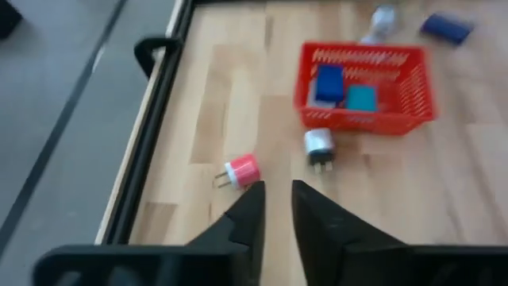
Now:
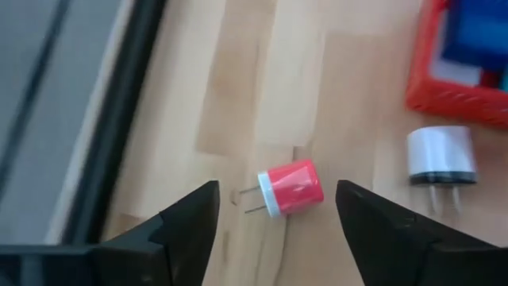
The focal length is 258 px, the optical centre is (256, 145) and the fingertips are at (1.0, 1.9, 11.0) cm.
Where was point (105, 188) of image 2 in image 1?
[137, 187]
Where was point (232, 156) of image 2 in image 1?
[211, 162]
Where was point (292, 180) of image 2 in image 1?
[244, 165]
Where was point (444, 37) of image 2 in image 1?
[316, 91]
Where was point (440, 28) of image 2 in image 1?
[313, 86]
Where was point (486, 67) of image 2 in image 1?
[336, 101]
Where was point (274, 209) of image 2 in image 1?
[235, 183]
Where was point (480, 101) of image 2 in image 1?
[333, 114]
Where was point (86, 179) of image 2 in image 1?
[127, 182]
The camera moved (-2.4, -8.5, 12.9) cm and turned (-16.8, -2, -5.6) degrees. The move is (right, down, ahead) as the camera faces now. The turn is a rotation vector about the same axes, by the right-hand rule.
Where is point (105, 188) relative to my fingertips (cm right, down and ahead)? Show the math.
Same point in image 1: (137, 187)
Lens distortion: small
With the camera's turn undone = (137, 187) rotated by (16.8, 2, 5.6) degrees = (148, 100)
Disparity in y = 100 − 188 = -88 px
Pixels from centre = 100 − 145 = -45 px
Depth = (focal length × move down − pixels from centre × move ahead) / disparity = (258 × (-8.5) − (-45) × 12.9) / (-88) = (-2193 − (-580.5)) / (-88) = -1612.5 / (-88) = 18.3 cm
Right of the camera = (x − centre x) × depth / focal length = (105 − 256) × 18.3 / 258 = -10.7 cm
Down from the camera = (y − centre y) × depth / focal length = (188 − 145) × 18.3 / 258 = 3.0 cm
From the fingertips = (right, down, depth) − fingertips = (-10.7, 3.0, 18.3) − (1.0, 1.9, 11.0) = (-11.7, 1.1, 7.3) cm
Between the fingers? no
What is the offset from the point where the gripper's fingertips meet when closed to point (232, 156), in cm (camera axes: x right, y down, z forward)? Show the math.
Same point in image 1: (211, 162)
Lens distortion: small
With the camera's turn undone = (211, 162) rotated by (16.8, 2, 5.6) degrees = (222, 81)
Disparity in y = 81 − 156 = -75 px
Pixels from centre = 81 − 145 = -64 px
Depth = (focal length × move down − pixels from centre × move ahead) / disparity = (258 × (-8.5) − (-64) × 12.9) / (-75) = (-2193 − (-825.6)) / (-75) = -1367.4 / (-75) = 18.2 cm
Right of the camera = (x − centre x) × depth / focal length = (232 − 256) × 18.2 / 258 = -1.7 cm
Down from the camera = (y − centre y) × depth / focal length = (156 − 145) × 18.2 / 258 = 0.8 cm
From the fingertips = (right, down, depth) − fingertips = (-1.7, 0.8, 18.2) − (1.0, 1.9, 11.0) = (-2.7, -1.1, 7.2) cm
Between the fingers? no
